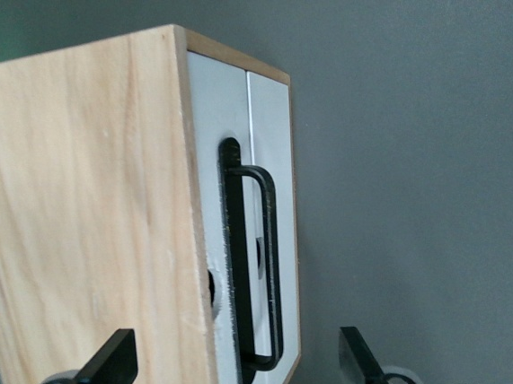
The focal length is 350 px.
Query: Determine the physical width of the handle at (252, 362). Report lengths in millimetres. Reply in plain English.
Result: 37 mm
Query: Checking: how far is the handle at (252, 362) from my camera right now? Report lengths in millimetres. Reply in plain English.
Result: Somewhere near 291 mm.
